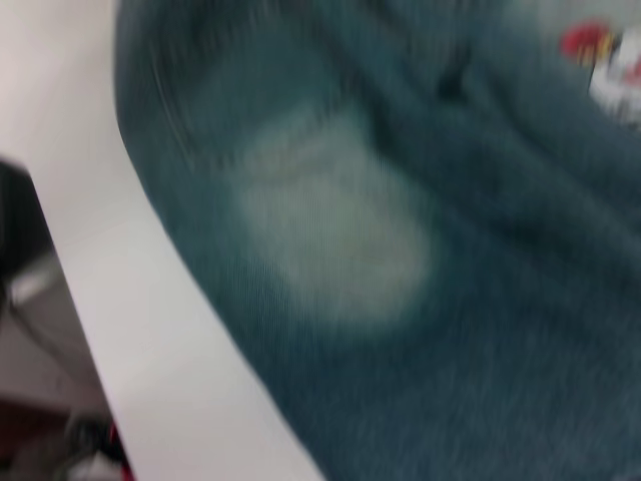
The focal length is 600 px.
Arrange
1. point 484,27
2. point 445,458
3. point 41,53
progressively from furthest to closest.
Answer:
point 41,53 → point 484,27 → point 445,458

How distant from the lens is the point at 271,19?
0.405 m

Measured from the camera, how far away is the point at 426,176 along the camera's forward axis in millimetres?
316

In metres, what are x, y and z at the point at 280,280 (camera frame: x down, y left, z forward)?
(0.020, 0.025, 0.321)

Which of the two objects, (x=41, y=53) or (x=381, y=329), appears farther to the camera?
(x=41, y=53)

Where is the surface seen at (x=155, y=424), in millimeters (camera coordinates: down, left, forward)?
(94, 89, 316)

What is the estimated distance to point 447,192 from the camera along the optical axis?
30.8 cm

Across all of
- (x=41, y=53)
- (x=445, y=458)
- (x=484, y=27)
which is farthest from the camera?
(x=41, y=53)

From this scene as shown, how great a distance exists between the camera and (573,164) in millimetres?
292

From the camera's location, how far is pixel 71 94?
0.451m

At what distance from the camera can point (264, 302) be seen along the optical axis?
31.9 cm

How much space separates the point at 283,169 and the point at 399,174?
0.070m

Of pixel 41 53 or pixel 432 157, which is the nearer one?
pixel 432 157

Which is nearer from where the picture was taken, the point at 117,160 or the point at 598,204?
the point at 598,204

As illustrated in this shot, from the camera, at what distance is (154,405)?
0.321 meters

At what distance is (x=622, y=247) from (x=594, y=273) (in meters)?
0.017

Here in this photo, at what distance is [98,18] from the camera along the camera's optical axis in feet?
1.565

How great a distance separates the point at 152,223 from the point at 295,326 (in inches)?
4.90

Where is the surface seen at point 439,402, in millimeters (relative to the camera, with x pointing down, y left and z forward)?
(70, -49, 267)

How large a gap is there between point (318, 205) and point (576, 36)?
16.1 centimetres

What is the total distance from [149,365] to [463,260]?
0.177 metres

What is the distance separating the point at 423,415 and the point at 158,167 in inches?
8.93

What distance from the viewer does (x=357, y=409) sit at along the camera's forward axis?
27.9 centimetres
